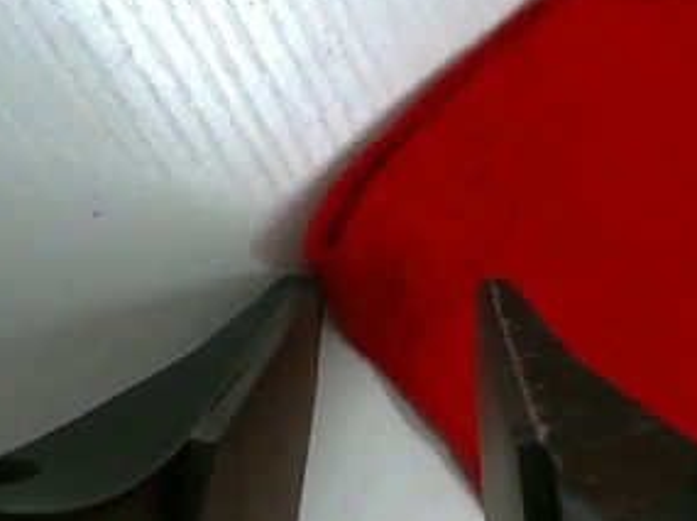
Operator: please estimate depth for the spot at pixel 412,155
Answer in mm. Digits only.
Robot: 156
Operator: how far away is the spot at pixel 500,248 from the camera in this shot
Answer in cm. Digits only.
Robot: 17.2
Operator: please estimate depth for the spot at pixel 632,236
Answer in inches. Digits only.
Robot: 7.5
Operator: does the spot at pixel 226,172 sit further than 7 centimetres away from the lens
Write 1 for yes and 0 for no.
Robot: 1
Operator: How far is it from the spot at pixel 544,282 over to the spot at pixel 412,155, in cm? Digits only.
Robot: 4.2
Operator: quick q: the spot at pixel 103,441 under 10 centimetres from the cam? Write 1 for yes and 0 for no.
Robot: 1
